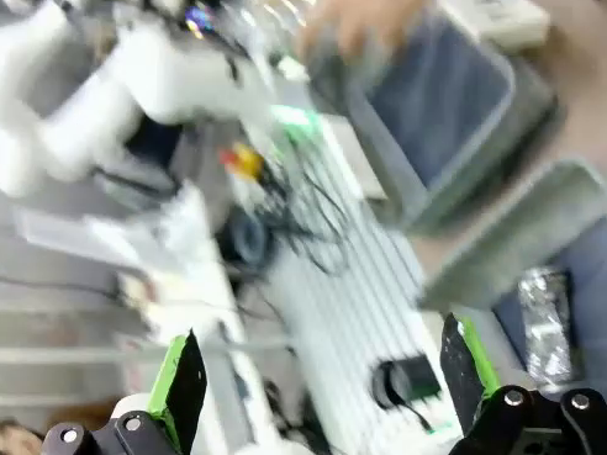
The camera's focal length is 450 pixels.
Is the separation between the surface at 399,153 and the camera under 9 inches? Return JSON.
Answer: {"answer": false}
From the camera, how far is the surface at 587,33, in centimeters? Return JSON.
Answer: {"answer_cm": 37.1}
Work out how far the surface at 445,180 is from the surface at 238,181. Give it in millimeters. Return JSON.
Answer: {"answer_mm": 868}
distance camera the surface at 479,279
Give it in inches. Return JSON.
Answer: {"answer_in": 17.4}
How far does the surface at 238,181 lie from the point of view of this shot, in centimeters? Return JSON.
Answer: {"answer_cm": 121.9}
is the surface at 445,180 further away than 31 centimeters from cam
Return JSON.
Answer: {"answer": true}
